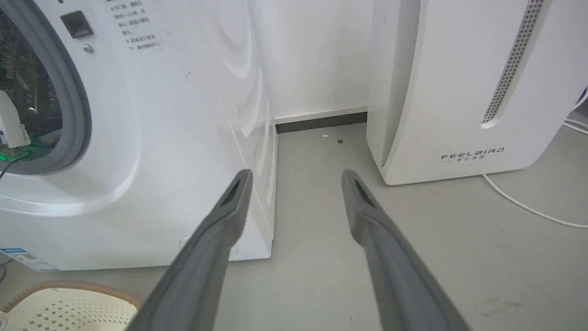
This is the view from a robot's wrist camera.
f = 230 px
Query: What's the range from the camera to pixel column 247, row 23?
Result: Its depth is about 56.1 cm.
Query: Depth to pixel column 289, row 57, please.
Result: It's 71.4 cm away.
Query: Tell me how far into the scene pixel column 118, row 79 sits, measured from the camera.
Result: 24.4 cm or so.
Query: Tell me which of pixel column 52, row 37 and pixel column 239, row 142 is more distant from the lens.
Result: Pixel column 239, row 142 is more distant.
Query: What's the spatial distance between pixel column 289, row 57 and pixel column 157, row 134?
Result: Estimated: 55.8 cm.
